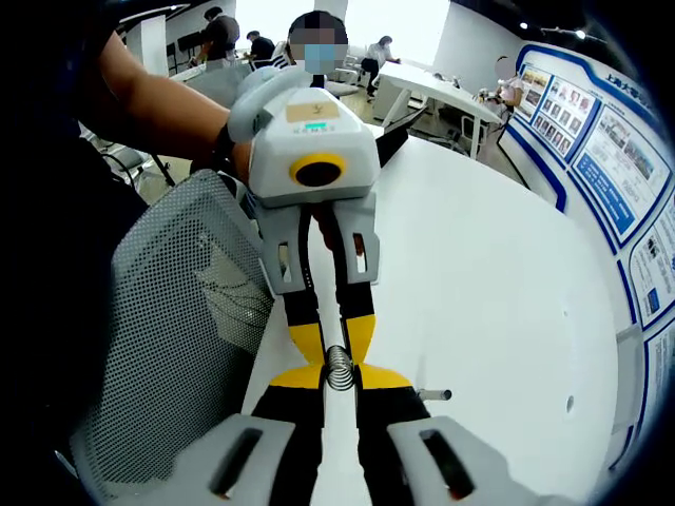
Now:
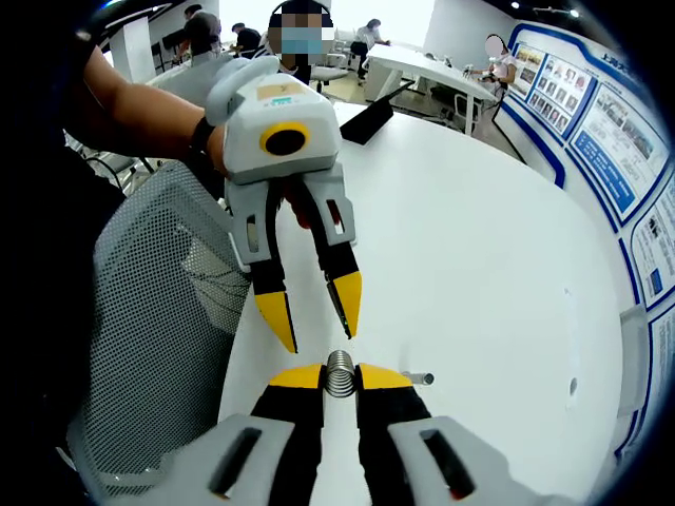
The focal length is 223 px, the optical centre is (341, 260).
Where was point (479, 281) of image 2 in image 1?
[487, 305]
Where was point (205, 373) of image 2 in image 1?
[220, 387]
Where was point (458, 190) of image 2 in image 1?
[469, 216]
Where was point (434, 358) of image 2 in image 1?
[448, 374]
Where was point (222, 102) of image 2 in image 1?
moved
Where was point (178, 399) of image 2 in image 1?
[193, 412]
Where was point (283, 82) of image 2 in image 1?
moved
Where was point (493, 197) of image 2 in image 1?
[500, 224]
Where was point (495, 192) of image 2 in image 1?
[502, 219]
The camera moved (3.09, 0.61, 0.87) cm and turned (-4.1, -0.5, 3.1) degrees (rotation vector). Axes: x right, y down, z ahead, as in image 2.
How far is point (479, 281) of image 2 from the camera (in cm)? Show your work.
Match in image 1: (487, 305)
Lens distortion: too large to triangulate
Estimated depth ≈ 28.0 cm
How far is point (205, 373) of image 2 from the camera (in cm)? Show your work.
Match in image 1: (220, 387)
Lens distortion: too large to triangulate
Estimated depth ≈ 19.9 cm
